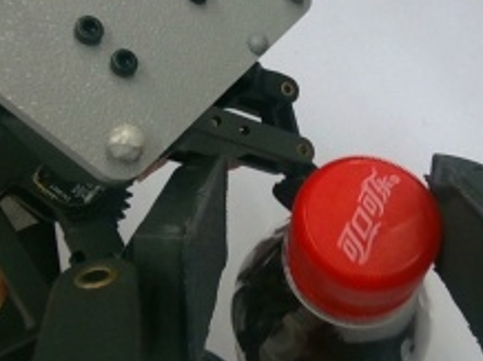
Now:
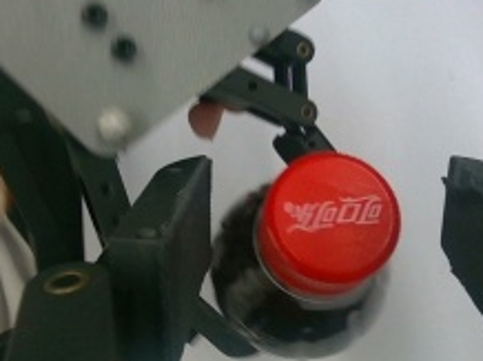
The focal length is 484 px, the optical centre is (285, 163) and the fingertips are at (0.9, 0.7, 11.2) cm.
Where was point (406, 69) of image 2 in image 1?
[379, 123]
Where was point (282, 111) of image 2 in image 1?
[279, 153]
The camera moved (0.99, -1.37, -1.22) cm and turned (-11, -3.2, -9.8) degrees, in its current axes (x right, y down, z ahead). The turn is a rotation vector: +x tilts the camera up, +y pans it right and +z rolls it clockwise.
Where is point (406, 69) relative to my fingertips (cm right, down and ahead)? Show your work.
In image 1: (379, 123)
Lens distortion: small
Without the rotation = (379, 123) rotated by (11, 3.2, 9.8) degrees = (425, 46)
Shift in y = 46 − 69 = -23 px
Pixels from centre = 46 − 163 = -117 px
Depth = (focal length × move down − pixels from centre × move ahead) ÷ shift = (484 × (-1.37) − (-117) × (-1.22)) ÷ (-23) = (-663.08 − 142.74) ÷ (-23) = -805.82 ÷ (-23) = 35.0 cm
Right of the camera = (x − centre x) × depth ÷ focal length = (406 − 285) × 35.0 ÷ 484 = 8.8 cm
Down from the camera = (y − centre y) × depth ÷ focal length = (69 − 163) × 35.0 ÷ 484 = -6.8 cm
Offset = (right, down, depth) − fingertips = (8.8, -6.8, 35.0) − (0.9, 0.7, 11.2) = (7.9, -7.5, 23.8) cm
Would closing now pinch that exact spot? no
